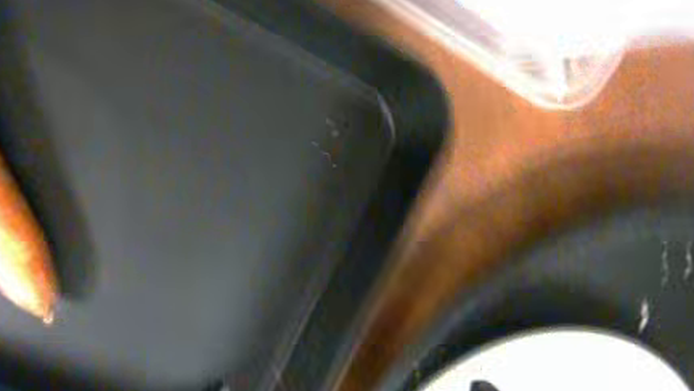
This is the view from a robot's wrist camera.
Find the distance between the surface at (103, 378) and the camera. Give it in mm.
Around 203 mm
How much is the distance from the surface at (132, 242) to the black tray near (224, 174)? Give it in mm.
Around 44 mm
What's the camera's distance to the black tray near (224, 174)? Give it in mm.
Around 205 mm
How far is the surface at (182, 55) from where the picture was taken? Give it in mm.
Around 199 mm
Distance from the surface at (368, 121) to the surface at (45, 124)? Give it in mm.
Around 121 mm
Next, the distance between the surface at (103, 378) and the surface at (68, 139). Give it in mm.
Around 94 mm
Estimate depth: the surface at (547, 187). Give it in mm.
Around 238 mm
In three-dimensional space, how far apart are the surface at (182, 55) and the surface at (547, 187)? Give it in mm.
Around 165 mm
